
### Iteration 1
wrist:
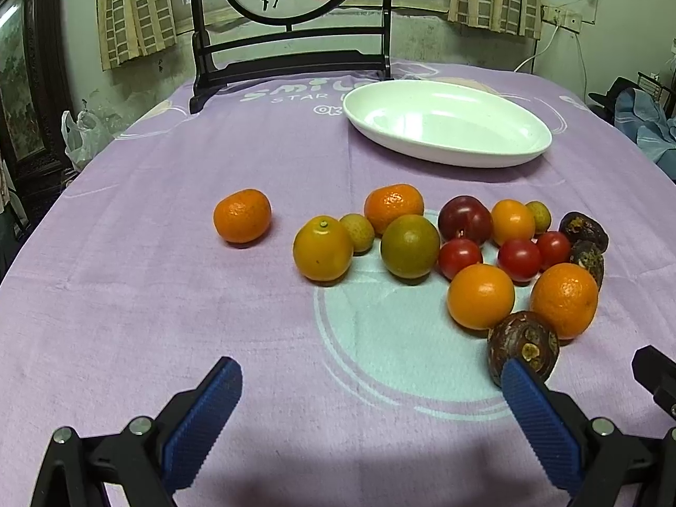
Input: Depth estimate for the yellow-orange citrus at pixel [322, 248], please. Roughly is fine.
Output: 183 mm.

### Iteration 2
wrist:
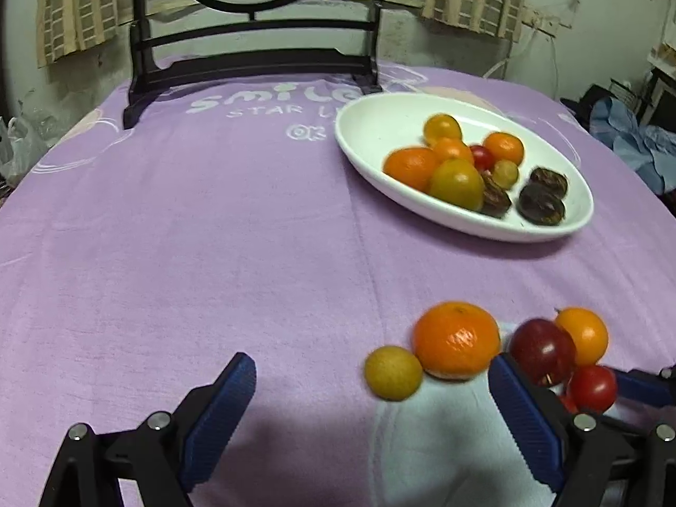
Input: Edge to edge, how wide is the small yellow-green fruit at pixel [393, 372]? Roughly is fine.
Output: 27 mm.
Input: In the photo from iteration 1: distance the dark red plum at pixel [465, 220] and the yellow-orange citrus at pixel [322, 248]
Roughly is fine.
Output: 95 mm.
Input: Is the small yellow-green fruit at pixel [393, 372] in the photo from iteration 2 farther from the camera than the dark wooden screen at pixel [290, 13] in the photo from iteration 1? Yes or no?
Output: No.
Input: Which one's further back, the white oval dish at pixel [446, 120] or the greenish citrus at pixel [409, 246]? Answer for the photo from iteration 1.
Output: The white oval dish.
